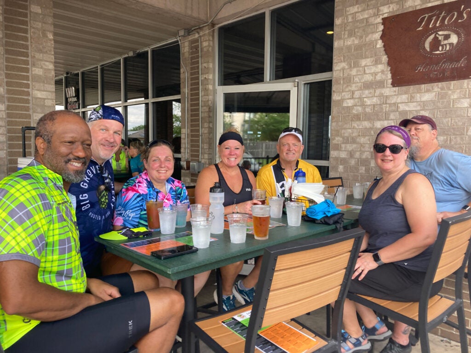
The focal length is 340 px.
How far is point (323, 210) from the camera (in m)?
2.20
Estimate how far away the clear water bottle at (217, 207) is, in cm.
190.8
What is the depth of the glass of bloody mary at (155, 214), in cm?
193.7
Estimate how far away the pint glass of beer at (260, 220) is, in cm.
174.6
